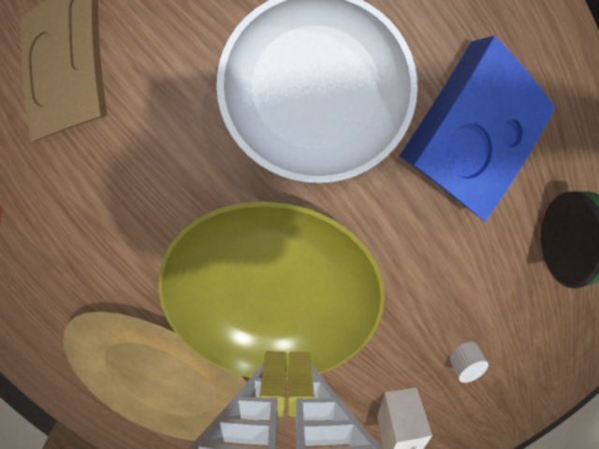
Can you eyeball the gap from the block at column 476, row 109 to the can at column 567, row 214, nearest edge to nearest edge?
0.069m.
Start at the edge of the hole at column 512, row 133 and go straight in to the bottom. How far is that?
0.005m.
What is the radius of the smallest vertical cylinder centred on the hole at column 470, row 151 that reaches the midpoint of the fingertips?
0.130m.
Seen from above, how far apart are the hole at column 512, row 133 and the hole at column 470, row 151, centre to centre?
0.039m.
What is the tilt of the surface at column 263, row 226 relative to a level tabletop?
31 degrees.
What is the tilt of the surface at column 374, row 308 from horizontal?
56 degrees.
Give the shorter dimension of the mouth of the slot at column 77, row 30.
0.018m.
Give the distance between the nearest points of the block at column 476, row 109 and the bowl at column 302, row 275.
0.058m.
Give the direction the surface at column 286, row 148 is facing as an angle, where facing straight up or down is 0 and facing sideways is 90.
43 degrees.
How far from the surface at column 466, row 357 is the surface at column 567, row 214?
0.180m.
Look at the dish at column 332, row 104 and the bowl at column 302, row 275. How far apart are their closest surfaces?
0.015m.
